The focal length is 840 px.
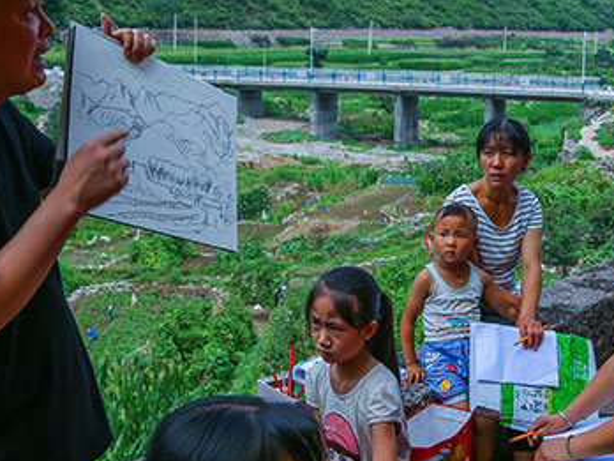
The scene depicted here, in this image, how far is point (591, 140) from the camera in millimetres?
26439

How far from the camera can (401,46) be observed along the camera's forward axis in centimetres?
6025

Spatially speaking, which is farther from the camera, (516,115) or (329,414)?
(516,115)

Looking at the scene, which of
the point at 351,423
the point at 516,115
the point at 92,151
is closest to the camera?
the point at 92,151

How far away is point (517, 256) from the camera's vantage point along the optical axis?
387 centimetres

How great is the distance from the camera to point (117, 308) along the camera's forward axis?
1322 cm

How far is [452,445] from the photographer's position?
120 inches

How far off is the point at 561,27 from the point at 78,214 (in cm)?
7511

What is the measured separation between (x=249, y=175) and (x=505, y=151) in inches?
852

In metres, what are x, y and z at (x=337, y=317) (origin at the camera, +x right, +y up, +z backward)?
(0.10, -0.27, -2.65)

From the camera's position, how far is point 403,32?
64.9 m

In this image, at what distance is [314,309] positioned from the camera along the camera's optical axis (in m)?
2.67

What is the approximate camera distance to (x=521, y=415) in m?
3.37

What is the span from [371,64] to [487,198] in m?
48.4

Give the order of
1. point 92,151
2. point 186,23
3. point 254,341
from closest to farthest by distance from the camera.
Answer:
point 92,151 < point 254,341 < point 186,23

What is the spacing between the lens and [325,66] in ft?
160

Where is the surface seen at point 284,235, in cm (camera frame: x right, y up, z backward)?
(-46, -9, -1864)

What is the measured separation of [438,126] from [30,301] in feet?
126

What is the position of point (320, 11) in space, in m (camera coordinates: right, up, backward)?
(1.06, 17.10, -64.38)

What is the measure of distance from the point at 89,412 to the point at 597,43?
69.3 metres

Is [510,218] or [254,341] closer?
[510,218]

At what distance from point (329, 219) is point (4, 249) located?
18683 millimetres
